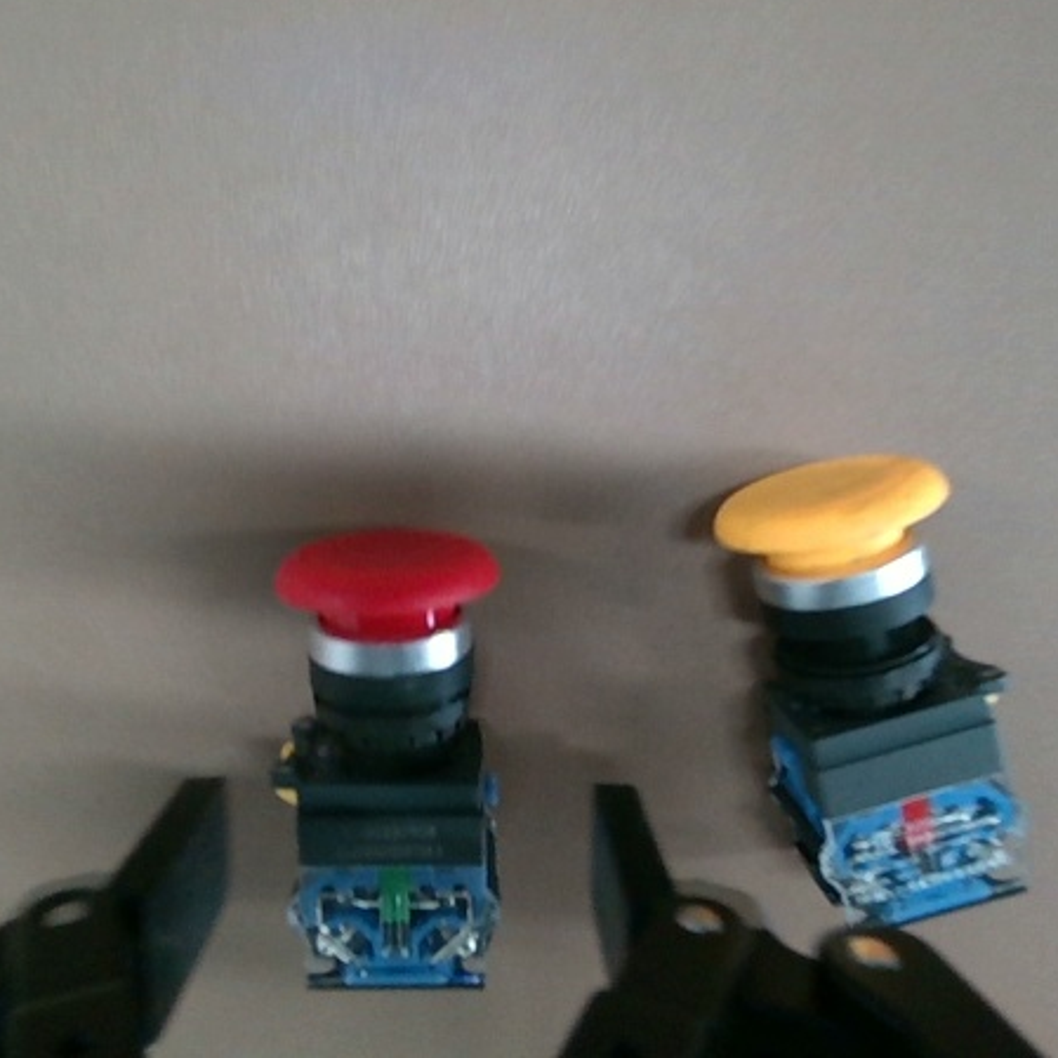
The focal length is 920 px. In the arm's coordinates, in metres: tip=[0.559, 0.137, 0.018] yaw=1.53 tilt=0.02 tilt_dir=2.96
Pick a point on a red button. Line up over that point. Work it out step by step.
Red button: at (387, 585)
Going straight down, the gripper lands at: (414, 828)
Gap right in the image ~ -0.004 m
Gap up in the image ~ 0.046 m
Image right, in the arm's axes = (cos(yaw), sin(yaw)) = (cos(1.53), sin(1.53)) = (0.041, 0.999)
Image up, in the arm's axes = (-sin(yaw), cos(yaw)) = (-0.999, 0.041)
Move = gap right * image right + gap up * image up = -0.004 * (0.041, 0.999) + 0.046 * (-0.999, 0.041) = (-0.046, -0.002) m
New position = tip + move = (0.559, 0.137) + (-0.046, -0.002) = (0.513, 0.135) m
Length of the move = sqrt((-0.046)**2 + (-0.002)**2) = 0.046 m
Lined up to begin with (within 0.02 m)? 0.046 >= 0.02, so no
